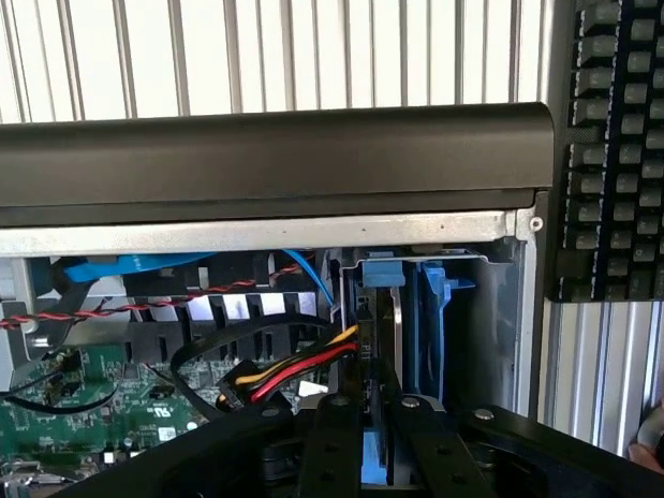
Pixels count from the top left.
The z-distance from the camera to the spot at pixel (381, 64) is 12.3in.
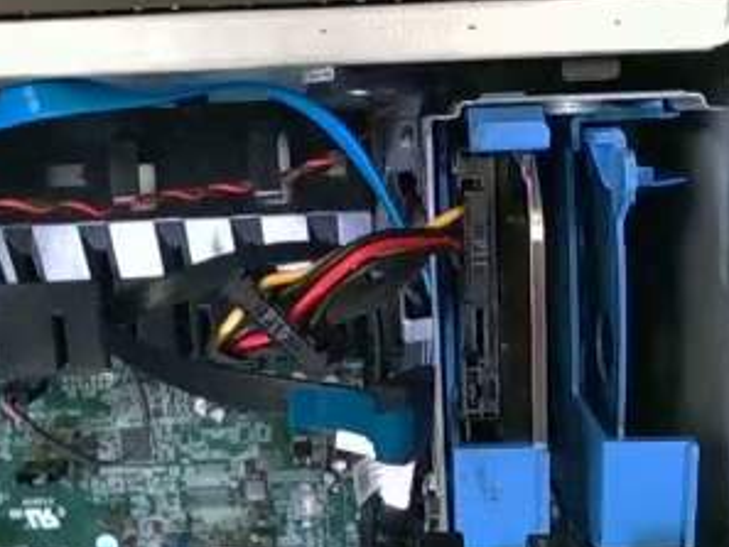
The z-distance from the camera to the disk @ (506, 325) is 8.4in.
